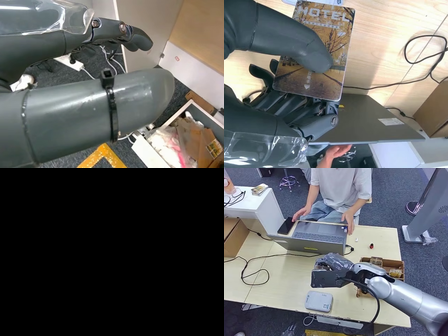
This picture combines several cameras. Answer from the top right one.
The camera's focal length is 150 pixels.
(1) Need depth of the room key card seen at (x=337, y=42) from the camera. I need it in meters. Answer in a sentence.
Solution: The room key card seen at (x=337, y=42) has a depth from the camera of 0.128 m.
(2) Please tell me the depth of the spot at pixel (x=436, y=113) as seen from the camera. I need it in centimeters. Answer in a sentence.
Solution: The spot at pixel (x=436, y=113) has a depth from the camera of 66.8 cm.
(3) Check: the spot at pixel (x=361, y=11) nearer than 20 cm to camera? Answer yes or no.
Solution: No.
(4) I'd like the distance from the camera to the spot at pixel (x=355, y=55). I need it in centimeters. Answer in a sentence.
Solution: The z-distance from the camera to the spot at pixel (x=355, y=55) is 45.7 cm.
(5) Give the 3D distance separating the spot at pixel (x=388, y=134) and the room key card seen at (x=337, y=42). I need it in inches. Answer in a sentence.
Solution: distance from the spot at pixel (x=388, y=134) to the room key card seen at (x=337, y=42) is roughly 10.8 in
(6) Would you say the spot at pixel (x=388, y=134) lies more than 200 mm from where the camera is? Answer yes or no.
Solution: Yes.
